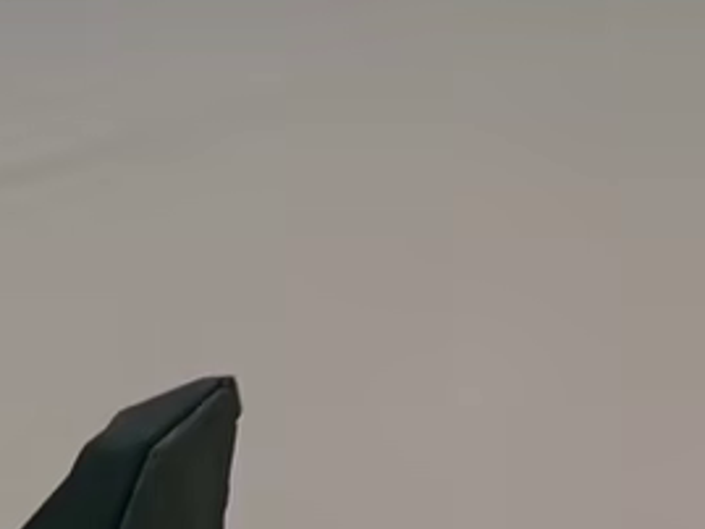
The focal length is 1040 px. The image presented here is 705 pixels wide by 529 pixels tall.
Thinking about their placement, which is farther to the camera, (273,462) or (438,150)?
(438,150)

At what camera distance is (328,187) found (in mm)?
405

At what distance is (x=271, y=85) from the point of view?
1.657 feet

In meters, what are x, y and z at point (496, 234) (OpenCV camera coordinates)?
(0.050, -0.010, 0.357)

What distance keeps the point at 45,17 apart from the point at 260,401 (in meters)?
0.42

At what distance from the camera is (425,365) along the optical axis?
30.0cm

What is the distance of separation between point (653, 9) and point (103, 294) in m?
0.31

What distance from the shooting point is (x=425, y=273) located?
0.34m

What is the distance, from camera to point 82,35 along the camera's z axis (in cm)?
60.6

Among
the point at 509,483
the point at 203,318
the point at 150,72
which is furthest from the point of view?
the point at 150,72

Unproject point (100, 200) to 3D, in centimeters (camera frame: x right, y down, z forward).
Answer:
(-9.9, -2.5, 42.6)

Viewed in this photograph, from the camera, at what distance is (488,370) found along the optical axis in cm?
29.4

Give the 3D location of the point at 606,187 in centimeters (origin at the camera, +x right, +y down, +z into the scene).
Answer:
(9.2, -2.8, 37.4)

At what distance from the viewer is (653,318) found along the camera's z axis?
0.30 metres

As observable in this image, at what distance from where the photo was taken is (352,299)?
0.34m

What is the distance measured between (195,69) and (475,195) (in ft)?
0.69

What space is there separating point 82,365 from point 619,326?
0.17 m

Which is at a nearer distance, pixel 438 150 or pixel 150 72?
pixel 438 150

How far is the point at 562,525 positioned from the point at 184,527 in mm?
155

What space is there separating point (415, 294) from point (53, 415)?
11.5cm

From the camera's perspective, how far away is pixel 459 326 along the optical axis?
31.4cm

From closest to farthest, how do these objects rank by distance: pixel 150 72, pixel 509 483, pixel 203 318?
pixel 509 483 → pixel 203 318 → pixel 150 72

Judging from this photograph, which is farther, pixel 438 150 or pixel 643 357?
pixel 438 150
